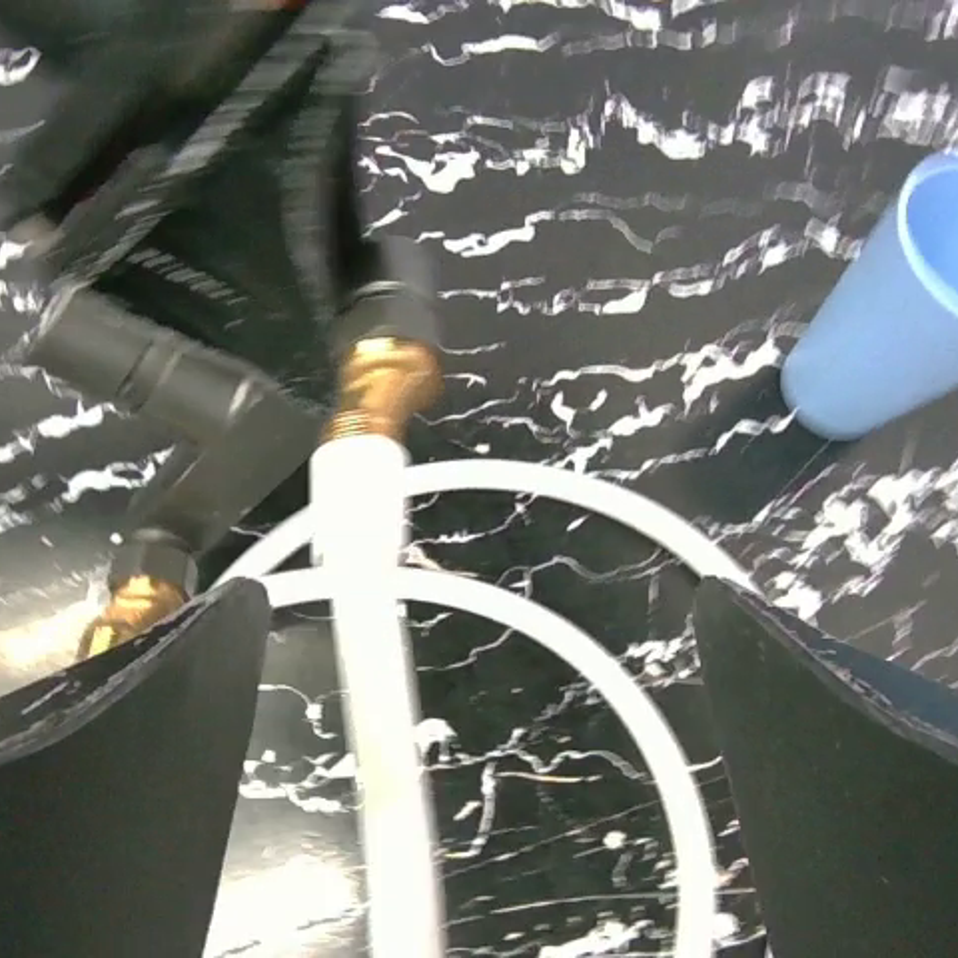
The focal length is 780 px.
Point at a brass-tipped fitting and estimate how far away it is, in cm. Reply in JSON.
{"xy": [390, 378], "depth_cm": 19.9}
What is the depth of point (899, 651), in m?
0.38
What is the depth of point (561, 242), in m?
0.44
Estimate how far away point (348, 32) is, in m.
0.14
